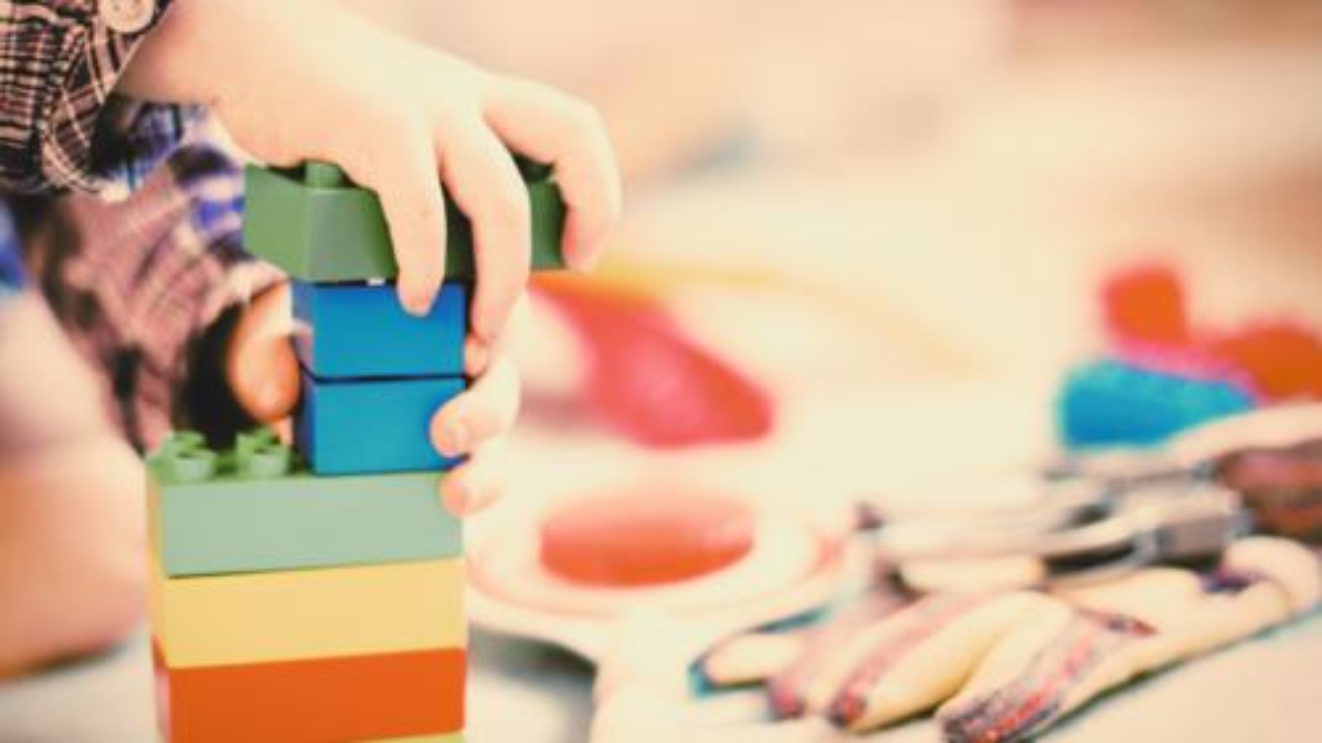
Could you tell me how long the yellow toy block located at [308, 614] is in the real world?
6.4 cm
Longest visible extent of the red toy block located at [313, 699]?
6.3 cm
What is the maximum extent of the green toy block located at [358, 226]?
6.4 cm
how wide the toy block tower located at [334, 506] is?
6.6 cm
